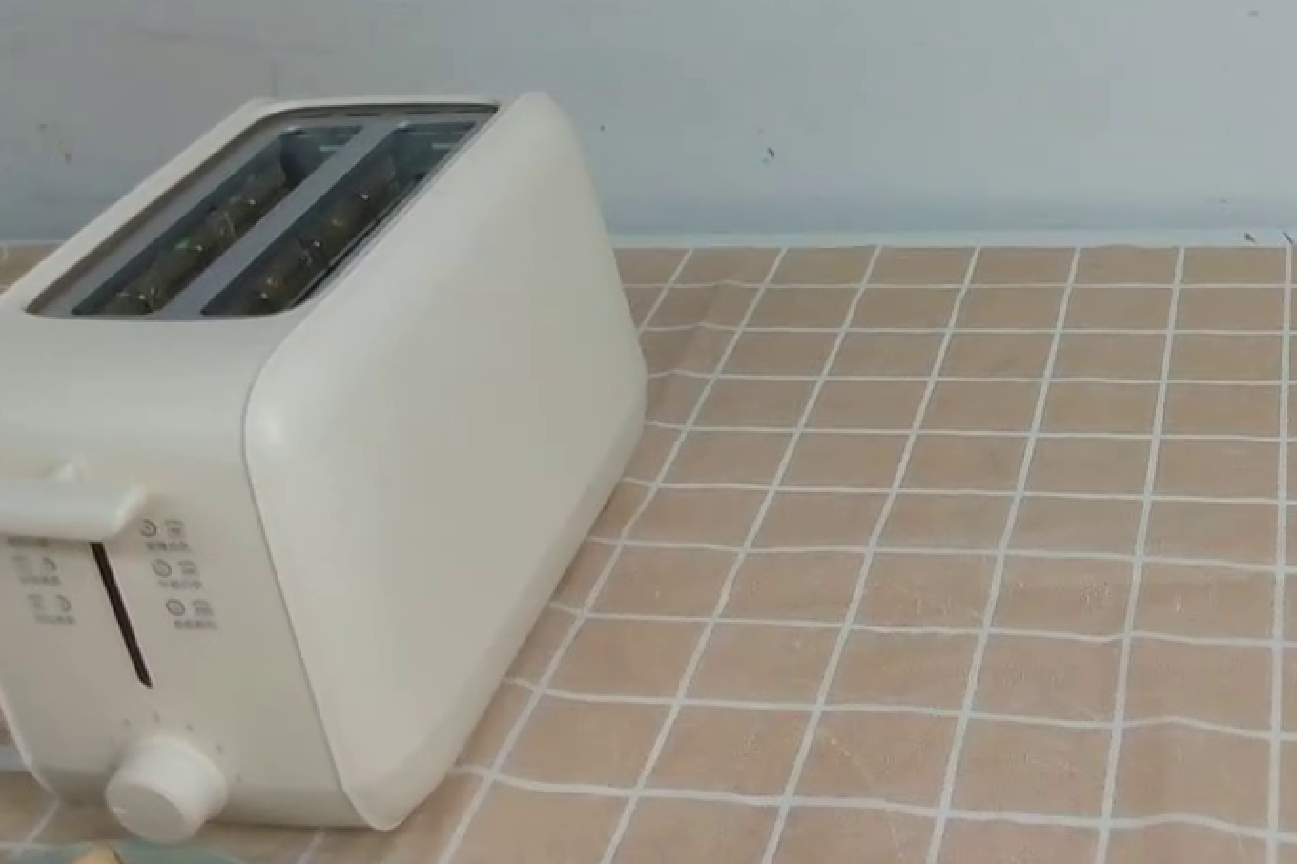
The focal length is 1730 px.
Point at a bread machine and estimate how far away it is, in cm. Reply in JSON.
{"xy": [409, 447], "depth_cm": 49.6}
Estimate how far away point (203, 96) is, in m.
0.91
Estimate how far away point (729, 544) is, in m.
0.64
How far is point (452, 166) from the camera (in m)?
0.55
